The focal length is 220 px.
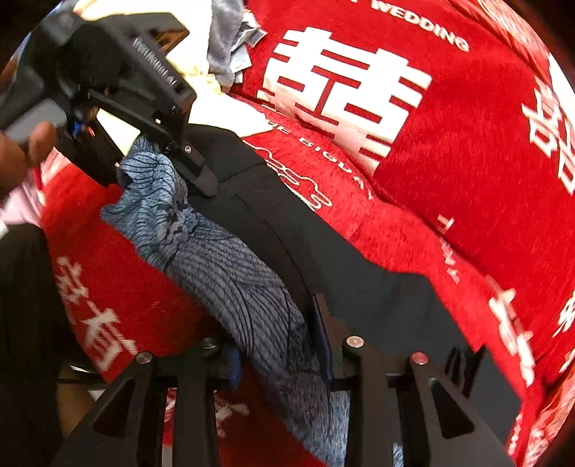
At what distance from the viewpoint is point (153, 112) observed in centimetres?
9.2

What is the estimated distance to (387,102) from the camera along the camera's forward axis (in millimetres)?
333

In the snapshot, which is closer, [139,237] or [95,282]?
[139,237]

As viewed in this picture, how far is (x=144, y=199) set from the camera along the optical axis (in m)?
0.11

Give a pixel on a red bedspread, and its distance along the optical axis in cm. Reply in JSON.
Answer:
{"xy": [449, 154], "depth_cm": 30.3}

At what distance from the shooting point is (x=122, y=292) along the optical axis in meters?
0.15

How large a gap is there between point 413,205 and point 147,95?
0.46m

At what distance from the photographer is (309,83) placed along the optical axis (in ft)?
1.26

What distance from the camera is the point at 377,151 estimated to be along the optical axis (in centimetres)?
39.2

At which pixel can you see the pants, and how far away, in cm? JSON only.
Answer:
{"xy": [359, 287], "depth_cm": 19.3}

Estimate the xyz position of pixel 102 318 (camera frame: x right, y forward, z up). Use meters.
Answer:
(-0.160, 0.141, -0.065)

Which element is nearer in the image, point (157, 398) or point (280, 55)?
point (157, 398)

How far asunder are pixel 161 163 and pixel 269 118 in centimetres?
38.6

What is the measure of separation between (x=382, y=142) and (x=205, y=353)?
45.5 centimetres

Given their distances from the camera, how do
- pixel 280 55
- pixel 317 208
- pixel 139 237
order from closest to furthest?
pixel 139 237 < pixel 317 208 < pixel 280 55

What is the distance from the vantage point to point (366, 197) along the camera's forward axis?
15.60 inches

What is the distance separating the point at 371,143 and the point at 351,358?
43.5cm

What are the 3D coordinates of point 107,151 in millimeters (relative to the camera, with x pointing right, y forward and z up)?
(-135, 119, 72)

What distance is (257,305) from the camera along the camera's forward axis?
97mm
